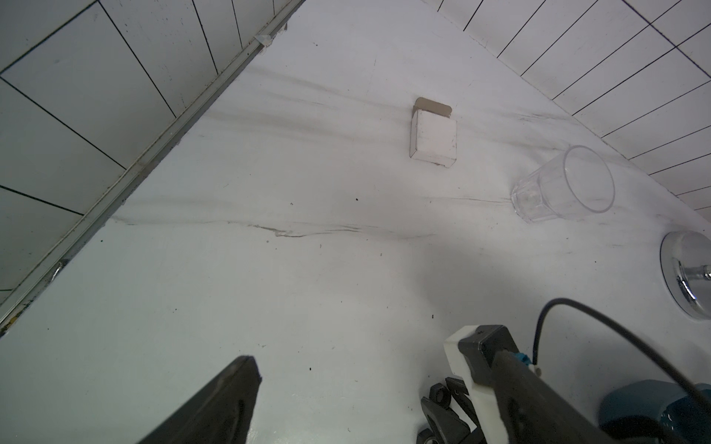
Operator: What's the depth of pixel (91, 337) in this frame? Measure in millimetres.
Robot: 212
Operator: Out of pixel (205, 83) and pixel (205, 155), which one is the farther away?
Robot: pixel (205, 83)
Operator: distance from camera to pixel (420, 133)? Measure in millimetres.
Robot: 334
